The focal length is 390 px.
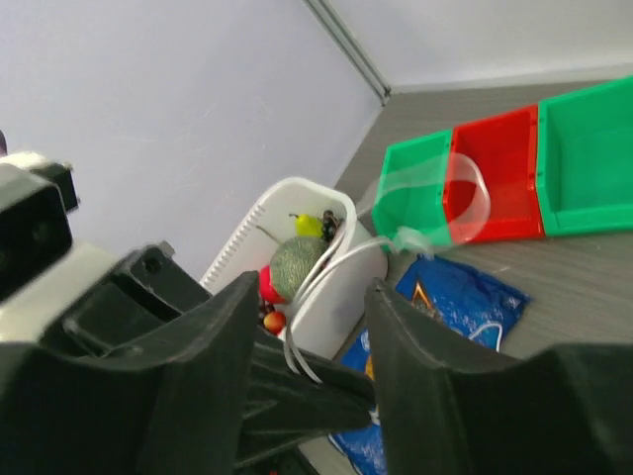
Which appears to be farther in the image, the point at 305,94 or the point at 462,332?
the point at 305,94

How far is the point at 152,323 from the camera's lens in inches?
6.34

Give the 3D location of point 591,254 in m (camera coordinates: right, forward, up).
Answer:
(0.326, 0.456, -0.021)

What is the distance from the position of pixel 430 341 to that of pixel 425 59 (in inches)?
32.57

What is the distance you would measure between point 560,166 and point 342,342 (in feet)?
1.32

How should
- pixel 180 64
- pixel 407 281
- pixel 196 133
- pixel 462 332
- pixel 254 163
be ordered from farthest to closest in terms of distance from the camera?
pixel 254 163 → pixel 196 133 → pixel 180 64 → pixel 407 281 → pixel 462 332

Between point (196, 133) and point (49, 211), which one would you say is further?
point (196, 133)

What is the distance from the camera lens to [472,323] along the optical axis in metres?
0.48

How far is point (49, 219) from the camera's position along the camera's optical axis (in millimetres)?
159

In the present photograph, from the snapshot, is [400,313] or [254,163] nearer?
[400,313]

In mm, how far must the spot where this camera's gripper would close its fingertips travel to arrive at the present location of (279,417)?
61

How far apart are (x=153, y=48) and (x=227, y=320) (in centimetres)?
70.0

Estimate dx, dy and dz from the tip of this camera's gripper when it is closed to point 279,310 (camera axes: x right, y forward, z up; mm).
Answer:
(-71, 594, -122)

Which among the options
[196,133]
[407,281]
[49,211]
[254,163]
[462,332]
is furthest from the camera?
[254,163]

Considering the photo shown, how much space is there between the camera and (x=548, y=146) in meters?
0.48

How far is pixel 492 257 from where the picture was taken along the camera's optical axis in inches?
21.11

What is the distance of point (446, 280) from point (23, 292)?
1.567 feet

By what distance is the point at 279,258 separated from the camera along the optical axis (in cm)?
64.6

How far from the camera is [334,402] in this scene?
0.15 metres

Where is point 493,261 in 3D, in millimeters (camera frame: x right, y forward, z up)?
(242, 533, -34)

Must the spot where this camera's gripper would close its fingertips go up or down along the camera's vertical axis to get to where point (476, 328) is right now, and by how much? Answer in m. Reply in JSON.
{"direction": "down", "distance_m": 0.094}

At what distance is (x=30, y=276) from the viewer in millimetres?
161

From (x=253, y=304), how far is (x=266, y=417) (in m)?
0.06

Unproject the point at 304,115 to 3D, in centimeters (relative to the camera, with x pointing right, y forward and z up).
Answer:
(-3.1, 84.9, 26.7)

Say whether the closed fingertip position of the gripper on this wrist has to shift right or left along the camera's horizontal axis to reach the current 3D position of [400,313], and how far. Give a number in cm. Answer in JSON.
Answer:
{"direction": "right", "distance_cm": 2.5}

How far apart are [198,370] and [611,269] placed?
0.51 meters

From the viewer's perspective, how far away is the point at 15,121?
22.59 inches
